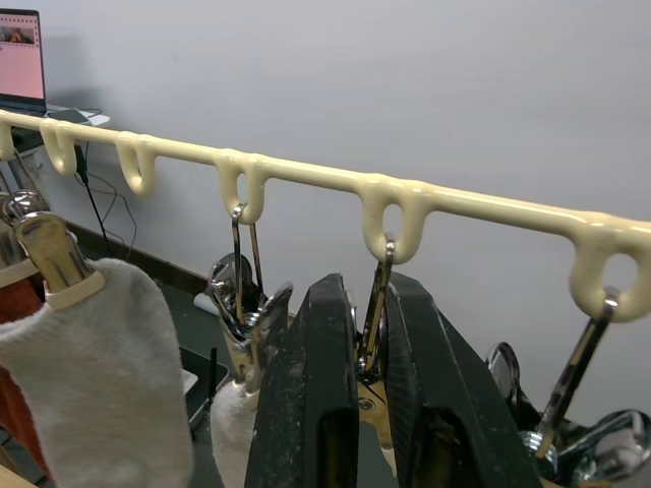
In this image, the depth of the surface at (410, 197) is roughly 9.3 centimeters.
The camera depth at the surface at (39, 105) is 98.2 centimeters.
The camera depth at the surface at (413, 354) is 6.8 centimeters.
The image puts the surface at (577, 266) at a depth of 8.4 centimeters.
